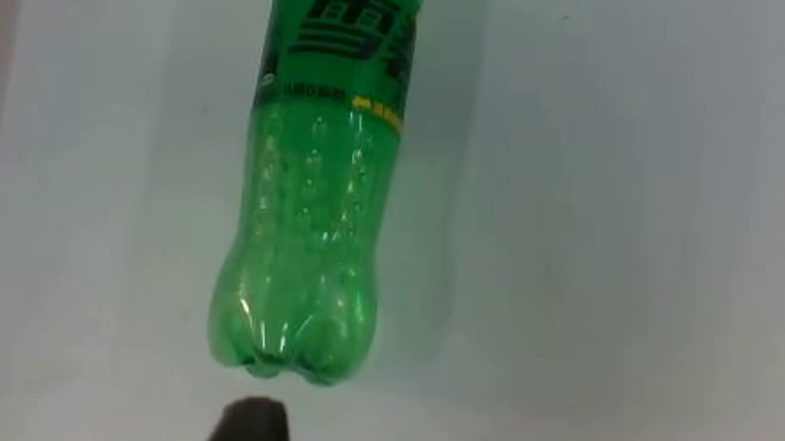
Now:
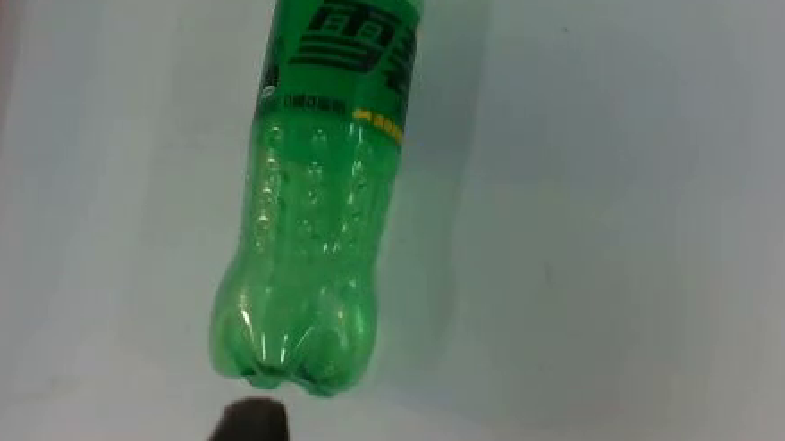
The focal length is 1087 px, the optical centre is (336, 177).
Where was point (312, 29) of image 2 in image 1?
[311, 16]
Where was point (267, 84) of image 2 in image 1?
[266, 72]
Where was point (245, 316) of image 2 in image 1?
[245, 305]
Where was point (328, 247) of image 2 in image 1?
[327, 236]
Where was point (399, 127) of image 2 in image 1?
[398, 115]
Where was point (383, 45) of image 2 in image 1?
[383, 32]
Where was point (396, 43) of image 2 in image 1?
[395, 30]
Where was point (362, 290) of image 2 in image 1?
[361, 278]
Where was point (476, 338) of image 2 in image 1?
[476, 326]
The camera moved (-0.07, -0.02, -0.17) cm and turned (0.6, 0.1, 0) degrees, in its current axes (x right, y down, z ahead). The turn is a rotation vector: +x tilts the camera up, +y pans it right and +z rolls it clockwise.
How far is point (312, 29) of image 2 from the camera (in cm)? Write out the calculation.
In image 1: (311, 16)
Lens distortion: small
With the camera's turn undone = (311, 16) rotated by (-0.6, -0.1, 0) degrees = (309, 28)
Shift in x = 309 - 312 = -3 px, too small to triangulate
Estimated depth ≈ 42.2 cm
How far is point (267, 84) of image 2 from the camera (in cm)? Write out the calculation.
In image 1: (266, 72)
Lens distortion: small
With the camera's turn undone = (266, 72) rotated by (-0.6, -0.1, 0) degrees = (264, 83)
Shift in x = 264 - 267 = -3 px, too small to triangulate
Estimated depth ≈ 42.8 cm
